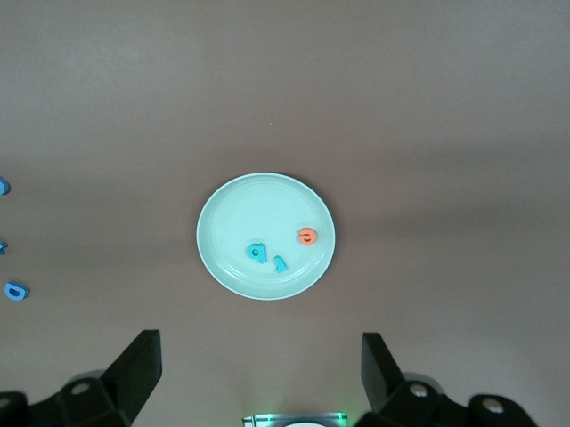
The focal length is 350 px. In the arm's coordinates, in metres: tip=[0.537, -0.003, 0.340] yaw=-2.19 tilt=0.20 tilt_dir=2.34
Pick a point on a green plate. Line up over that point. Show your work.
Green plate: at (234, 210)
Going straight down, the gripper lands at: (285, 183)
Error right in the image: about -0.074 m
Error up in the image: about -0.041 m
Image right, in the arm's axes = (cos(yaw), sin(yaw)) = (cos(-2.19), sin(-2.19)) = (-0.580, -0.814)
Image up, in the arm's axes = (-sin(yaw), cos(yaw)) = (0.814, -0.580)
Move = error right * image right + error up * image up = -0.074 * (-0.580, -0.814) + (-0.041) * (0.814, -0.580) = (0.010, 0.084) m
Target = tip + move = (0.537, -0.003) + (0.010, 0.084) = (0.547, 0.081) m
Distance to move = sqrt(0.010^2 + 0.084^2) = 0.085 m
Lined up already (within 0.02 m)? 0.085 >= 0.02, so no
